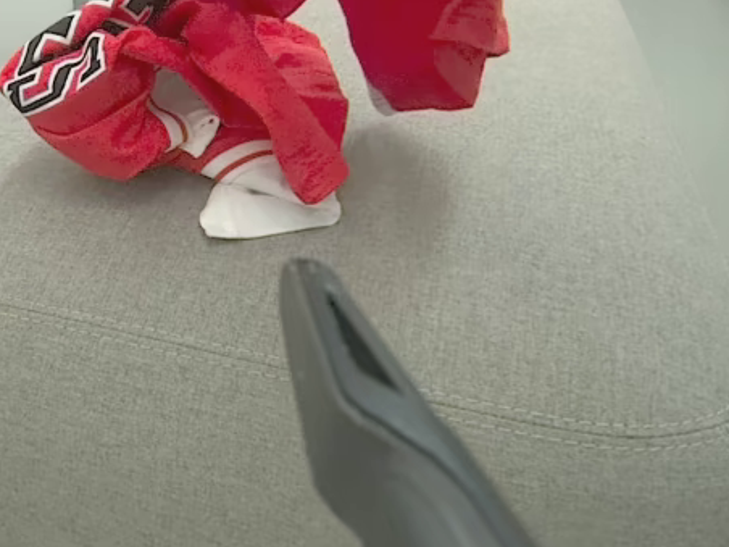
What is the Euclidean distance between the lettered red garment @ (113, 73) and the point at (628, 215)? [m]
0.276 m
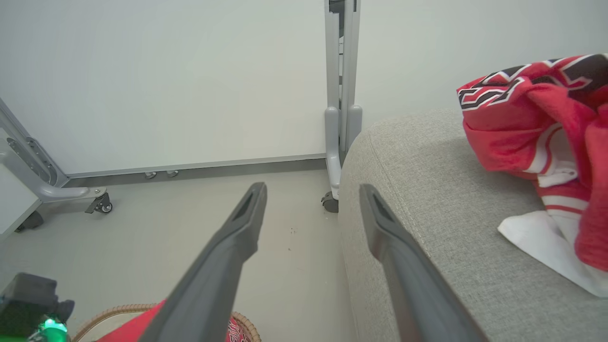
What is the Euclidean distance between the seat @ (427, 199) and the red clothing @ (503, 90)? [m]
0.113 m
